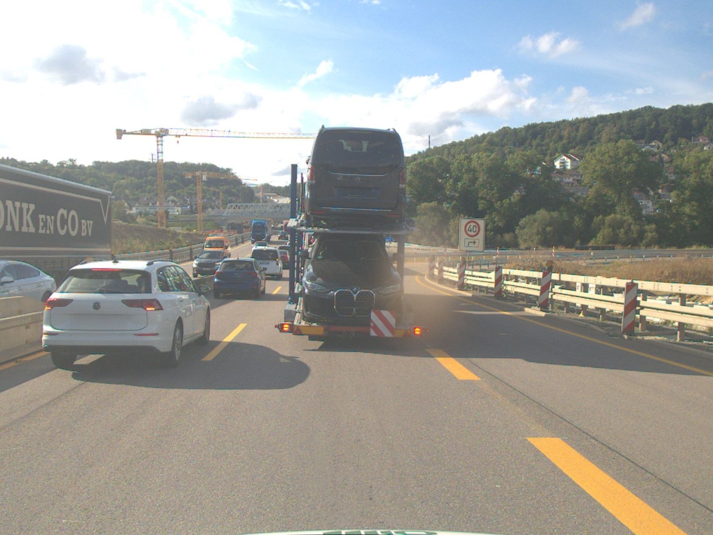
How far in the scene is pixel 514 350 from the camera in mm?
12685

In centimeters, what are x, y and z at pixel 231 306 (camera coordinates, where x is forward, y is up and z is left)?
(2241, -117, 389)

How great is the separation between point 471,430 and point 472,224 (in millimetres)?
30121

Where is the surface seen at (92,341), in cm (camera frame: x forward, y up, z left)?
(880, -87, 325)

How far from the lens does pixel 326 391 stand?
28.4 ft

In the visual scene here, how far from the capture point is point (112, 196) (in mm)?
31019

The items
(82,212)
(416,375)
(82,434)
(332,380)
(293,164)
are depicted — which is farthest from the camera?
(82,212)

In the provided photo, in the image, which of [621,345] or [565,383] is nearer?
[565,383]

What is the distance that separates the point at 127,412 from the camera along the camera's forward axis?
7222mm

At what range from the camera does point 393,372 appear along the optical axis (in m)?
10.1

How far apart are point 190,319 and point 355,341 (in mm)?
3382

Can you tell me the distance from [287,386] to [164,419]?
2.24 metres

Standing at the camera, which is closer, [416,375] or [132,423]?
[132,423]

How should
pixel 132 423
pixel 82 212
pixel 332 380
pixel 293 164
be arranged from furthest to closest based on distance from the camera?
pixel 82 212, pixel 293 164, pixel 332 380, pixel 132 423

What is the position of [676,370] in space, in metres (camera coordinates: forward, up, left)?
(10.75, -1.45, -4.73)

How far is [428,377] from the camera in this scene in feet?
31.9

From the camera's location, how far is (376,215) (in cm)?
1294

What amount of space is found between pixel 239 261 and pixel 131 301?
17.2 metres

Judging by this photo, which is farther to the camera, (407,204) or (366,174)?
(407,204)

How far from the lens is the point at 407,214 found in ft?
52.0

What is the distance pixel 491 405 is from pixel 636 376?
3.30 metres

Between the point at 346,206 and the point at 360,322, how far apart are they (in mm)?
2305

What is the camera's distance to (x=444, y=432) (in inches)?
263
